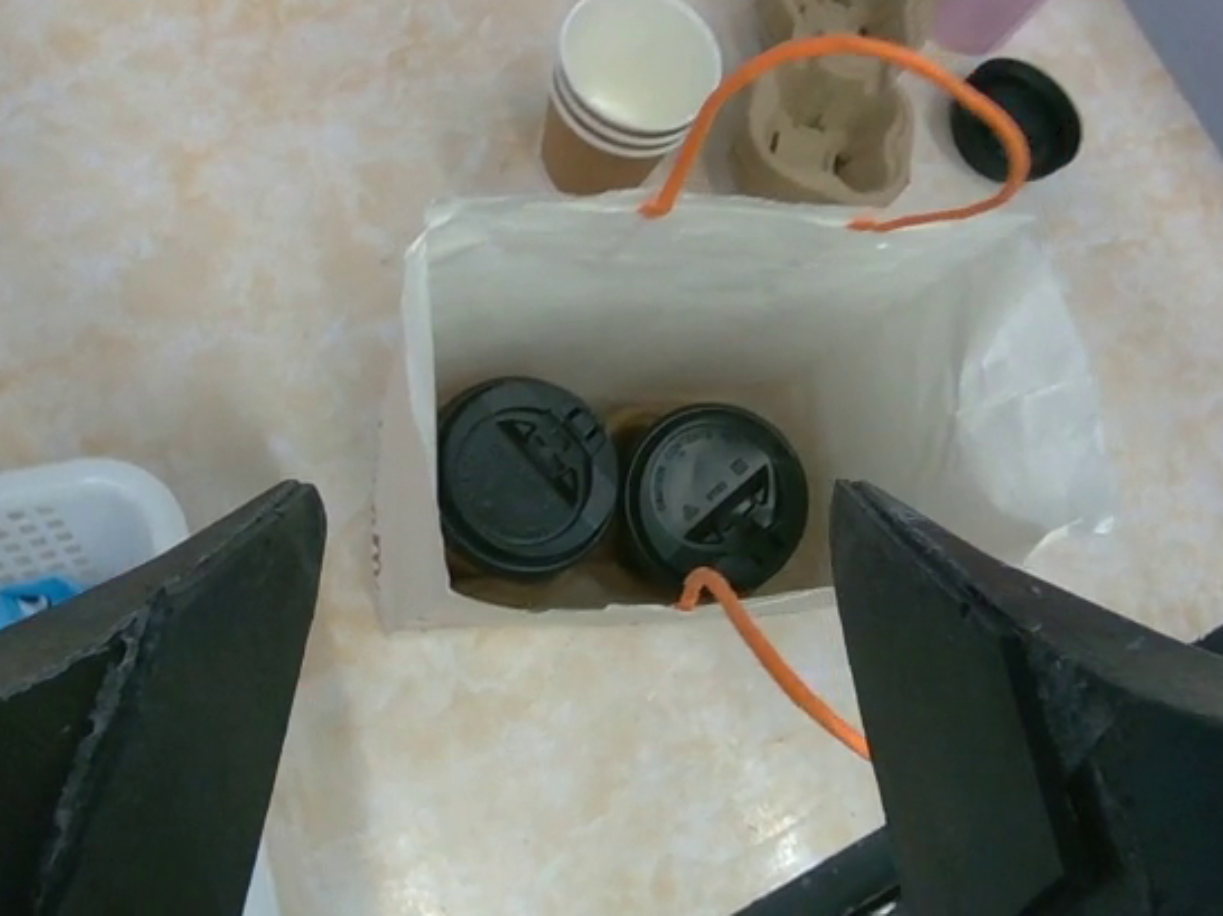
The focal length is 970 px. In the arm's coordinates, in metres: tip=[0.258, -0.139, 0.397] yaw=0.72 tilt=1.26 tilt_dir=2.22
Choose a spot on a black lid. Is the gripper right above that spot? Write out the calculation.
Black lid: pixel (527, 458)
Spot straight below the gripper: (414, 692)
Gap right in the image ≈ 0.036 m
Gap up in the image ≈ 0.090 m
Image right, in the arm's axes = (cos(yaw), sin(yaw)) = (cos(0.72), sin(0.72)) = (0.752, 0.659)
Image up, in the arm's axes = (-sin(yaw), cos(yaw)) = (-0.659, 0.752)
Move = gap right * image right + gap up * image up = 0.036 * (0.752, 0.659) + 0.090 * (-0.659, 0.752) = (-0.032, 0.091) m
Goal = tip + move = (0.258, -0.139) + (-0.032, 0.091) = (0.226, -0.048) m
Length of the move = sqrt((-0.032)^2 + 0.091^2) = 0.096 m
Lined up (within 0.02 m)? 0.096 >= 0.02, so no
